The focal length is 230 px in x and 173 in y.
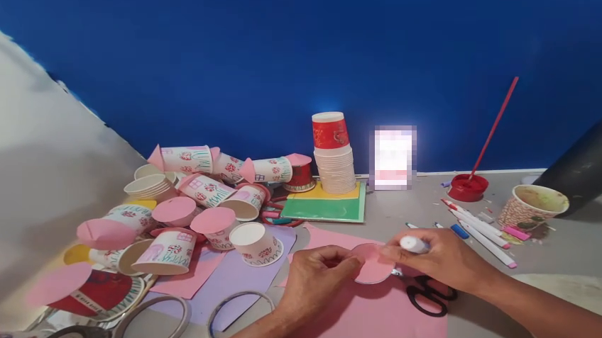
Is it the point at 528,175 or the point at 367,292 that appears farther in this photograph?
the point at 528,175

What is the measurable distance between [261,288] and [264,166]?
264 millimetres

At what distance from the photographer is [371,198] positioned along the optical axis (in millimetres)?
444

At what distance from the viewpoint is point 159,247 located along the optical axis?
334mm

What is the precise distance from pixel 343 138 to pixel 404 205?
20.9 cm

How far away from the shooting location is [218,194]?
0.409 m

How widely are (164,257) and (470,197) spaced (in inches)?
20.77

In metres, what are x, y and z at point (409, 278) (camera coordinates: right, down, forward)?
(0.150, 0.202, 0.272)

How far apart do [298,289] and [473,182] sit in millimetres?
407

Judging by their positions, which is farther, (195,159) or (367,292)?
(195,159)

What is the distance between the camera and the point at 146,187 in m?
0.439

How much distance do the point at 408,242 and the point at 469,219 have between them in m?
0.224

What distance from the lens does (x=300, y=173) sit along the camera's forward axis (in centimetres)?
46.8

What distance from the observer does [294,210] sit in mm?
438

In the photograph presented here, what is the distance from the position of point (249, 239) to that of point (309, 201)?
17.8 centimetres

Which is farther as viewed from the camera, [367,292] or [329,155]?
[329,155]

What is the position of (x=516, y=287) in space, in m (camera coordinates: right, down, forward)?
(0.202, 0.146, 0.168)

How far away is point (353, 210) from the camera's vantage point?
1.408ft

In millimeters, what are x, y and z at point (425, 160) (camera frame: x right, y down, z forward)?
(269, -27, 471)

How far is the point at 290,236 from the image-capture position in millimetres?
379

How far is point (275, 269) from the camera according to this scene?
32.6 centimetres
